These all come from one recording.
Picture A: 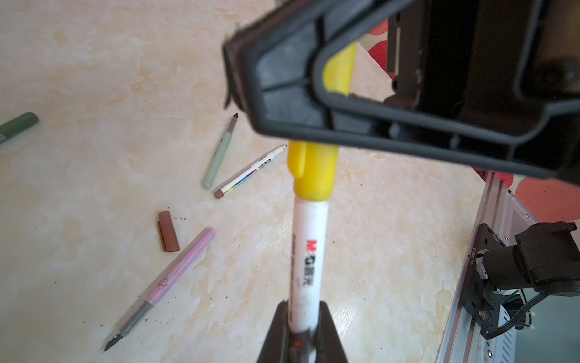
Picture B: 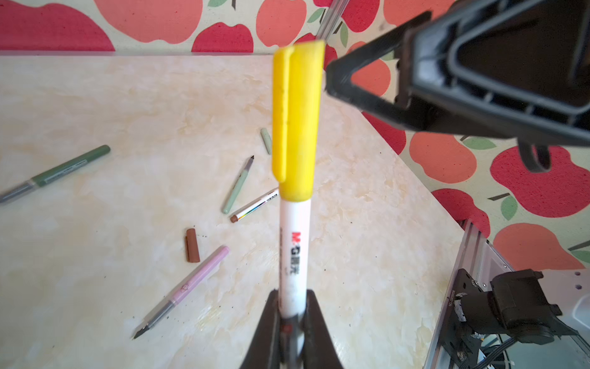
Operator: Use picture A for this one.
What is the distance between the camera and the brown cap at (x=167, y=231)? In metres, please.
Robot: 0.246 m.
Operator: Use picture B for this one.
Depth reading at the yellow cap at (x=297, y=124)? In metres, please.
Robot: 0.059 m.
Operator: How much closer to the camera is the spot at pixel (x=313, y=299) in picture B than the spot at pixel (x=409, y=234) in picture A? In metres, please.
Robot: 0.300 m.
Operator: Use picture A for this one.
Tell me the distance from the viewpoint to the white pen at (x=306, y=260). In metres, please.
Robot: 0.070 m.
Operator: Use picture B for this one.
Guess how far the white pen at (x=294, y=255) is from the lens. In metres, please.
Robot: 0.070 m.
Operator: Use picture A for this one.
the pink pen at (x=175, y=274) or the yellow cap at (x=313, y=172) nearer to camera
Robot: The yellow cap.
